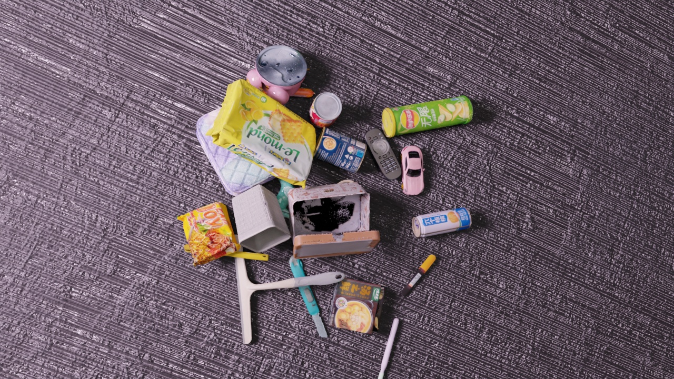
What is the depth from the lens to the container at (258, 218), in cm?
105.5
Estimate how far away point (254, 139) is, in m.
1.01
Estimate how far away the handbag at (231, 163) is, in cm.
109.1
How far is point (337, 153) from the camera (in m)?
1.09
